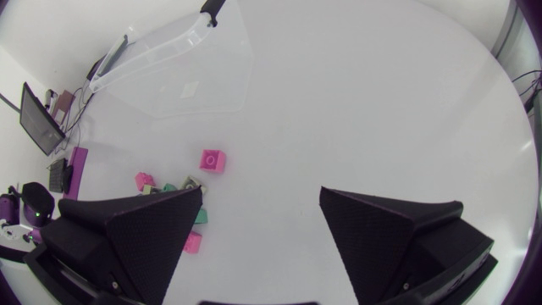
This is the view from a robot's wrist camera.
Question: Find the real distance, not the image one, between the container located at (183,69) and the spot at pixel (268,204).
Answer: Best guess: 20.6cm.

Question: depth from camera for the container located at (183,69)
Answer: Estimated at 21.0cm.

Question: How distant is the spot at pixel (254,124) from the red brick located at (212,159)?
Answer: 8.5cm

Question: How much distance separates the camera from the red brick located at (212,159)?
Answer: That's 27.9cm.

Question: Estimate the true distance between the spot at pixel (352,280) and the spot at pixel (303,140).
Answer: They're about 21.8cm apart.

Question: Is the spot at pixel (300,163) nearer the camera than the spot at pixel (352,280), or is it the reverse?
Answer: Going with the spot at pixel (352,280).

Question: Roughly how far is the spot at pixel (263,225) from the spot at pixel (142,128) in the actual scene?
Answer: It comes to 35.8cm.

